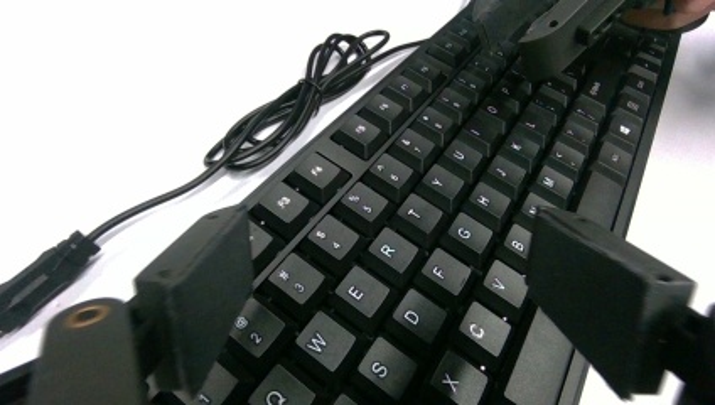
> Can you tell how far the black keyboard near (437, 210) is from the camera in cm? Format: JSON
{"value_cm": 13.9}
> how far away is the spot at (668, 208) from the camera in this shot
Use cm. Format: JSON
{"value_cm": 18.0}
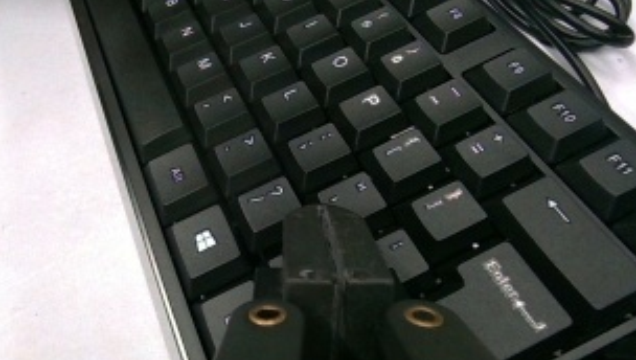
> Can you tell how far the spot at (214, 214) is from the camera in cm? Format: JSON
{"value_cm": 12.0}
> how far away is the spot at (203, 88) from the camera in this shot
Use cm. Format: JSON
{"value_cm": 14.6}
